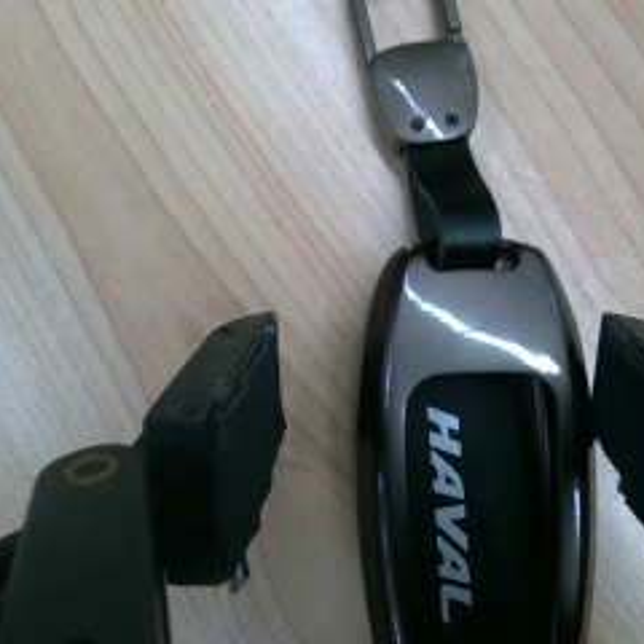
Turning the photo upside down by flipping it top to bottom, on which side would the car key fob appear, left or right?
right
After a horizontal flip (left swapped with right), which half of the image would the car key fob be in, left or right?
left
